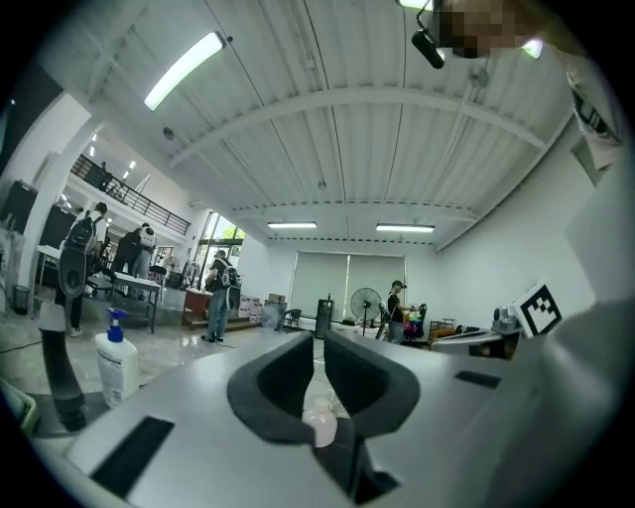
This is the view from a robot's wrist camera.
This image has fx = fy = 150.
Relative to the camera, is the spot at pixel [334, 261] farther off than the spot at pixel [364, 234]?
=> yes
Relative to the camera, is the spot at pixel [440, 243] farther off than the spot at pixel [370, 144]?
=> yes
Relative to the camera, is the spot at pixel [389, 214] farther off than the spot at pixel [331, 256]?
=> no
What's the camera depth reading for the spot at pixel [243, 327]? Roughly is fine.
=> 3.5 m
If you measured straight from the spot at pixel [370, 144] to the spot at pixel [389, 214] with a ruler, what would you get? Roughly is fine.
=> 1.5 m
